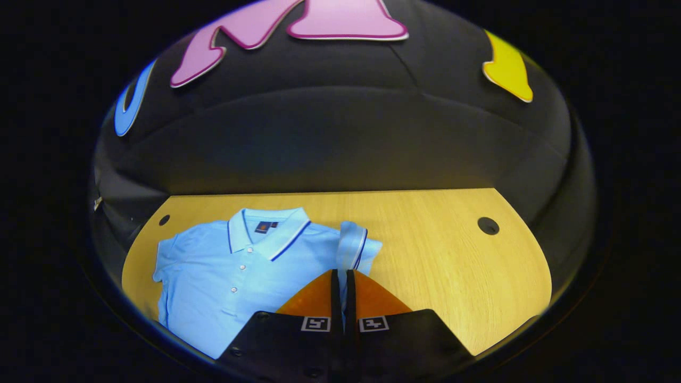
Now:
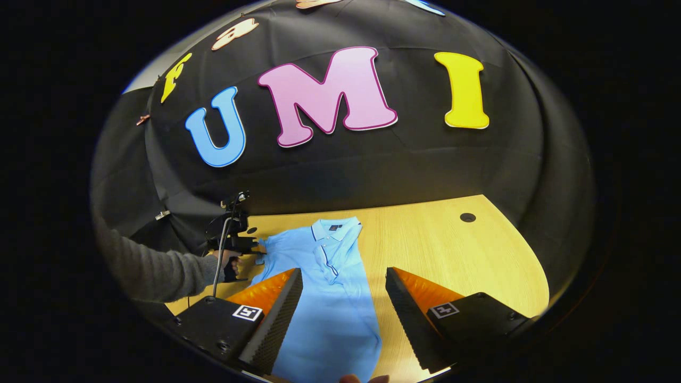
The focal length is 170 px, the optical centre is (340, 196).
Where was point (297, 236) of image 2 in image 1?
[203, 245]
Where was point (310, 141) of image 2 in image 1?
[216, 67]
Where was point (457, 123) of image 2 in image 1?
[499, 80]
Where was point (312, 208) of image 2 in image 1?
[230, 193]
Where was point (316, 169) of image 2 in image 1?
[224, 122]
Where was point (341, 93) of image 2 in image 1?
out of view
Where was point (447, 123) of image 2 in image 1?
[486, 75]
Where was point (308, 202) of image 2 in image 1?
[223, 182]
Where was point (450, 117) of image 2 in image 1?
[490, 68]
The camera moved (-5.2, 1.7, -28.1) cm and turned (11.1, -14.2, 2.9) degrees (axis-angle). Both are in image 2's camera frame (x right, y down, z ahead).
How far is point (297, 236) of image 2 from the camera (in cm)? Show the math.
Match in image 1: (203, 245)
Lens distortion: too large to triangulate
Depth: about 55.7 cm
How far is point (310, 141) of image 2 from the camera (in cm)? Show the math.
Match in image 1: (216, 67)
Lens distortion: too large to triangulate
Depth: about 47.5 cm
